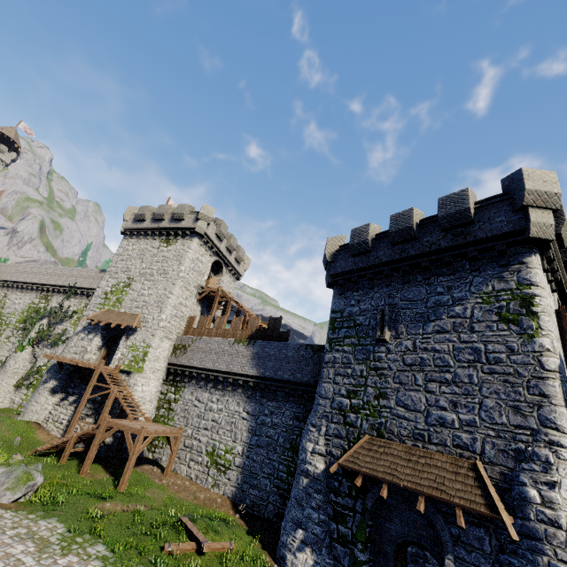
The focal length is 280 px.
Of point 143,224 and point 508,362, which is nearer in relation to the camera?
point 508,362

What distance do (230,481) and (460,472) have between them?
14.1m

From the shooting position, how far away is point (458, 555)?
9000mm

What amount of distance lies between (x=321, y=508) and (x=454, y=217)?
1442cm

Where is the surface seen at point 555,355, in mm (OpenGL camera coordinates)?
(9189, -2435, -9562)

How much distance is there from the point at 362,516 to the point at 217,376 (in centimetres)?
1382

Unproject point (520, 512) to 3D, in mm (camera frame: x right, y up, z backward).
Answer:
(6949, -6715, -8312)

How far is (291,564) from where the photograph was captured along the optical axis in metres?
11.9

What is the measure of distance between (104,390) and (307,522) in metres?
19.3

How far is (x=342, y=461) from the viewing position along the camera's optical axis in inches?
476

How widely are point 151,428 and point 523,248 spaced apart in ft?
73.2

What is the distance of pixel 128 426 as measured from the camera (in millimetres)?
17109

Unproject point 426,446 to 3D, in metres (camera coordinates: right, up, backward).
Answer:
(5.48, -6.23, -10.86)

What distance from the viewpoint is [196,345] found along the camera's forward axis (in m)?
24.7

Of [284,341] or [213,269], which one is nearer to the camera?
[284,341]

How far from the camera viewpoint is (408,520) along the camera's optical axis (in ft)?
34.7

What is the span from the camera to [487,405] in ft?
33.0

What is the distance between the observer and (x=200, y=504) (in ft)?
55.1

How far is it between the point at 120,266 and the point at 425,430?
3030 centimetres

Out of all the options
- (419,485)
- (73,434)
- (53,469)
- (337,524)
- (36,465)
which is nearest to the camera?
(419,485)

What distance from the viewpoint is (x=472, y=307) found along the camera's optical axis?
463 inches

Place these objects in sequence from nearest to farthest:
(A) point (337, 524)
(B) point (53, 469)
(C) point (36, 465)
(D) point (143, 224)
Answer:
1. (A) point (337, 524)
2. (C) point (36, 465)
3. (B) point (53, 469)
4. (D) point (143, 224)

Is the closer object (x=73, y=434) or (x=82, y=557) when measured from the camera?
(x=82, y=557)
